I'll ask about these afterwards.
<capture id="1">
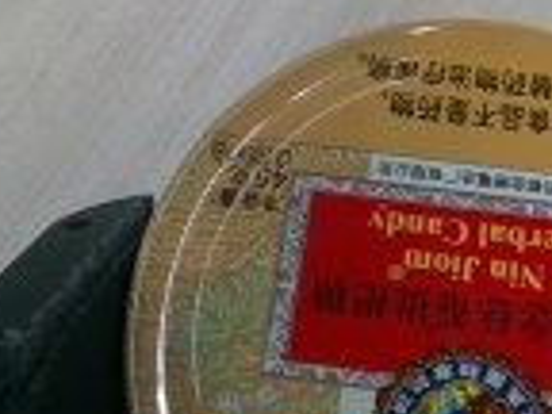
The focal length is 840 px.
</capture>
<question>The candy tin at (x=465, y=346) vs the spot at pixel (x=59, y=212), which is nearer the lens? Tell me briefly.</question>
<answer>The candy tin at (x=465, y=346).</answer>
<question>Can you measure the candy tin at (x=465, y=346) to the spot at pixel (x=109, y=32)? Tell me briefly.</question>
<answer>Around 7.8 centimetres, point to point.</answer>
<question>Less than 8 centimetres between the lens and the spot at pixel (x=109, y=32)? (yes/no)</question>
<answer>No.</answer>
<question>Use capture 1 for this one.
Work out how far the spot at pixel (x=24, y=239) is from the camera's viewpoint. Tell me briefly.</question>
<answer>Roughly 11.8 centimetres from the viewpoint.</answer>
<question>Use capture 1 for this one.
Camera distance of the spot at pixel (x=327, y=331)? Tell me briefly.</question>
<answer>7.5 centimetres, roughly.</answer>
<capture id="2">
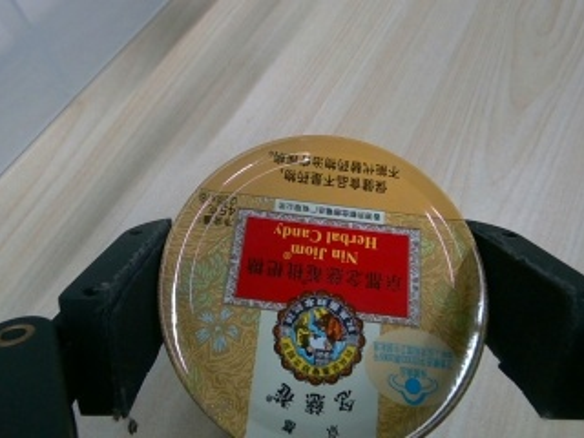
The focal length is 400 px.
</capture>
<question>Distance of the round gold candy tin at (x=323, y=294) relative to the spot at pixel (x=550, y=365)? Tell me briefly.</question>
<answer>Estimated: 4.1 centimetres.</answer>
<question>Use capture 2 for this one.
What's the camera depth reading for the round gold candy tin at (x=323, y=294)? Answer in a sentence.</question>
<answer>The camera is 7.6 centimetres from the round gold candy tin at (x=323, y=294).</answer>
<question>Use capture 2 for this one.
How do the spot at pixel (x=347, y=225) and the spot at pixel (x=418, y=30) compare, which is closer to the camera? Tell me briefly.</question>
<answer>The spot at pixel (x=347, y=225), by the look of it.</answer>
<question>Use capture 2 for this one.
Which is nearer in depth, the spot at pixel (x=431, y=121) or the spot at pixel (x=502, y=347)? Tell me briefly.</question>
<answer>Should be the spot at pixel (x=502, y=347).</answer>
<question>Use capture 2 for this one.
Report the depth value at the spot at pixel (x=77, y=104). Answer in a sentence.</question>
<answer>Its depth is about 16.5 centimetres.</answer>
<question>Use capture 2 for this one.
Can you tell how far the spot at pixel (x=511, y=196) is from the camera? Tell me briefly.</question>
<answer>Roughly 16.7 centimetres.</answer>
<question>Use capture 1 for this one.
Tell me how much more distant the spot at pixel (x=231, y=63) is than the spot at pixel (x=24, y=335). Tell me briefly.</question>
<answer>Roughly 5.3 centimetres farther from the camera.</answer>
